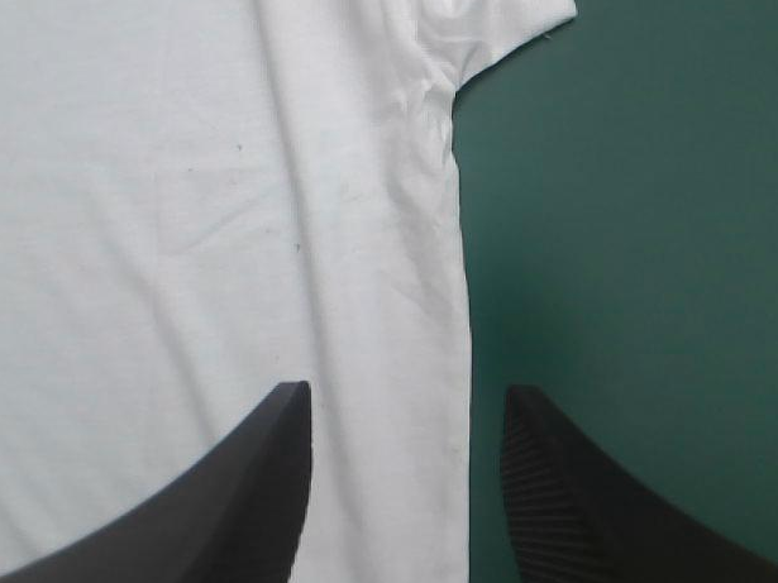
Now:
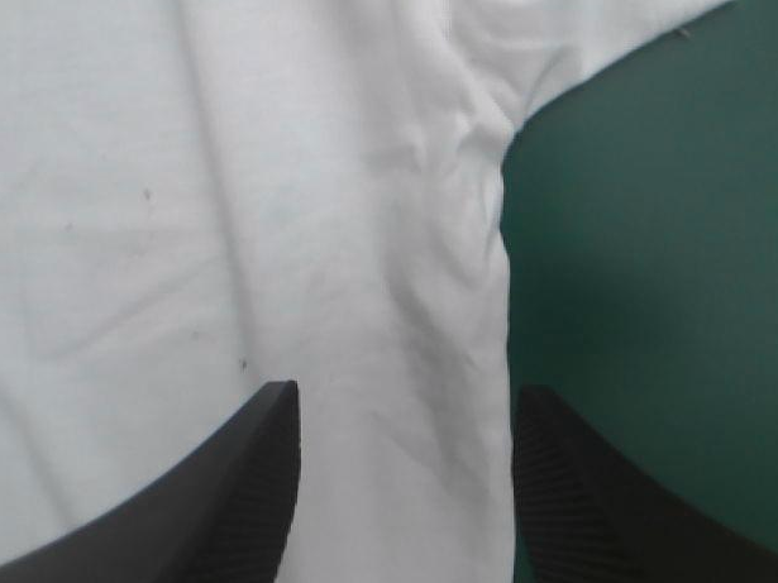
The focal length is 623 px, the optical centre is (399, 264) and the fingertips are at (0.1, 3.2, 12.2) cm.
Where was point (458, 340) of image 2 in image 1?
[429, 215]
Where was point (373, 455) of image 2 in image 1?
[381, 298]
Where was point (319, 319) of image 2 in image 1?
[345, 213]
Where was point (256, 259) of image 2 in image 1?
[307, 176]
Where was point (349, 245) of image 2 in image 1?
[363, 168]
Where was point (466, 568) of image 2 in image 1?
[441, 363]
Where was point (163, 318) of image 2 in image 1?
[248, 222]
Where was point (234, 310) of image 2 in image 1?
[292, 213]
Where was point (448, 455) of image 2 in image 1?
[427, 289]
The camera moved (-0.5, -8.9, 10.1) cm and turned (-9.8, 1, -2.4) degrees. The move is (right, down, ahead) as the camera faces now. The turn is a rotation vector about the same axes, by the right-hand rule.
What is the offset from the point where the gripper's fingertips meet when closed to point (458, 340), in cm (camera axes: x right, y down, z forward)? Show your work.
In image 1: (429, 215)
Lens distortion: small
With the camera's turn undone = (429, 215) rotated by (9.8, -1, 2.4) degrees = (423, 106)
Parallax in y = 106 - 340 = -234 px
Pixels from centre = 106 - 264 = -158 px
Depth = (focal length * move down - pixels from centre * move ahead) / parallax = (623 * (-8.9) - (-158) * 10.1) / (-234) = (-5544.7 - (-1595.8)) / (-234) = -3948.9 / (-234) = 16.9 cm
Right of the camera = (x - centre x) * depth / focal length = (458 - 399) * 16.9 / 623 = 1.6 cm
Down from the camera = (y - centre y) * depth / focal length = (340 - 264) * 16.9 / 623 = 2.1 cm
From the fingertips = (right, down, depth) - fingertips = (1.6, 2.1, 16.9) - (0.1, 3.2, 12.2) = (1.5, -1.1, 4.7) cm
Between the fingers? no
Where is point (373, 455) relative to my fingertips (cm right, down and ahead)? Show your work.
In image 1: (381, 298)
Lens distortion: small
With the camera's turn undone = (381, 298) rotated by (9.8, -1, 2.4) degrees = (371, 190)
Parallax in y = 190 - 455 = -265 px
Pixels from centre = 190 - 264 = -74 px
Depth = (focal length * move down - pixels from centre * move ahead) / parallax = (623 * (-8.9) - (-74) * 10.1) / (-265) = (-5544.7 - (-747.4)) / (-265) = -4797.3 / (-265) = 18.1 cm
Right of the camera = (x - centre x) * depth / focal length = (373 - 399) * 18.1 / 623 = -0.8 cm
Down from the camera = (y - centre y) * depth / focal length = (455 - 264) * 18.1 / 623 = 5.5 cm
From the fingertips = (right, down, depth) - fingertips = (-0.8, 5.5, 18.1) - (0.1, 3.2, 12.2) = (-0.9, 2.3, 5.9) cm
Between the fingers? no
